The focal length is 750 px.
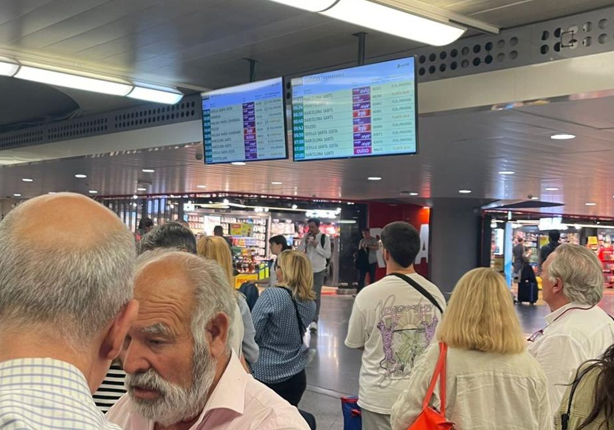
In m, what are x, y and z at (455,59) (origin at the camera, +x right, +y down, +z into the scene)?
(0.99, -1.04, 5.03)

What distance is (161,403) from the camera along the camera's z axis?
1.59m

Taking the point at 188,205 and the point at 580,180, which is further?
the point at 188,205

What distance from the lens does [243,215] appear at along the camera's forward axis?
1990 centimetres

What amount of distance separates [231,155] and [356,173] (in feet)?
20.9

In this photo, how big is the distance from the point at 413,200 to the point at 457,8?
15192mm

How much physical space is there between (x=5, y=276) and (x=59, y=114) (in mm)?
9702

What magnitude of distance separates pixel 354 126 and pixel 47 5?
2.08 m

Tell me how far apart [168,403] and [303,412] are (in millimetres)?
2572

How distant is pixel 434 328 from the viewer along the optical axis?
3948 mm

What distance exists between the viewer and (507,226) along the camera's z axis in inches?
935

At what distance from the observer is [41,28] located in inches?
197

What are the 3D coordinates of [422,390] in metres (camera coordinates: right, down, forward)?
(0.44, 0.67, 2.90)

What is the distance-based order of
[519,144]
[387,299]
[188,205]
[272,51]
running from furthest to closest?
[188,205], [519,144], [272,51], [387,299]

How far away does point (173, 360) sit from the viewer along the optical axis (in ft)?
5.26

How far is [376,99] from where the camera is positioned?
4.79 m

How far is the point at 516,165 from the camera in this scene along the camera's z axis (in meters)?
9.96

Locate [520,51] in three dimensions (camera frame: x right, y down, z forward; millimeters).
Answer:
(1318, -1008, 4629)

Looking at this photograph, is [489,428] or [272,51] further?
[272,51]

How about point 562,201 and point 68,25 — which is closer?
point 68,25

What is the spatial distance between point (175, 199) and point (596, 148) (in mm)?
13669

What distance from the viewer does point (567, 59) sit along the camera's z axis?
4.40 meters

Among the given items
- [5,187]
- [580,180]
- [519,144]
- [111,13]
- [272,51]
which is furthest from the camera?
[5,187]
